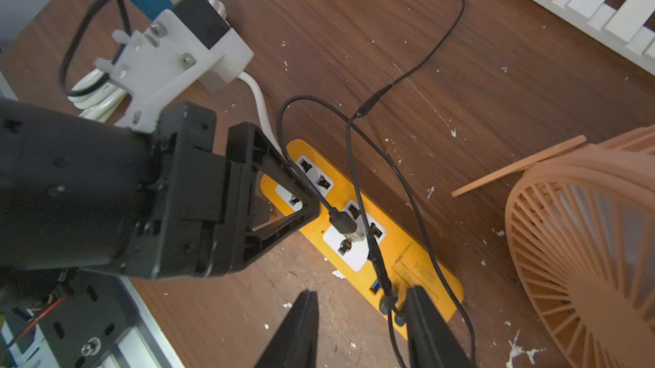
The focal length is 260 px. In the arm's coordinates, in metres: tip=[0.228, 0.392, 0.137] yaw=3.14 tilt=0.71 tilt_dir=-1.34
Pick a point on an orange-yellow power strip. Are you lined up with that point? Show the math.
Orange-yellow power strip: at (407, 260)
Spot straight below the gripper: (374, 267)
Offset right in the picture ≈ 0.020 m
Offset up in the picture ≈ 0.003 m
Picture right, in the arm's axes = (cos(yaw), sin(yaw)) = (cos(3.14), sin(3.14)) = (-1.000, 0.002)
Picture up, in the arm's axes = (-sin(yaw), cos(yaw)) = (-0.002, -1.000)
Move = offset right · picture right + offset up · picture up = 0.020 · (-1.000, 0.002) + 0.003 · (-0.002, -1.000) = (-0.020, -0.003) m
Target = tip + move = (0.228, 0.392) + (-0.020, -0.003) = (0.208, 0.389) m
Length of the move = √((-0.020)² + (-0.003)²) = 0.02022 m
Lined up (within 0.02 m)? 0.02022 ≥ 0.02, so no
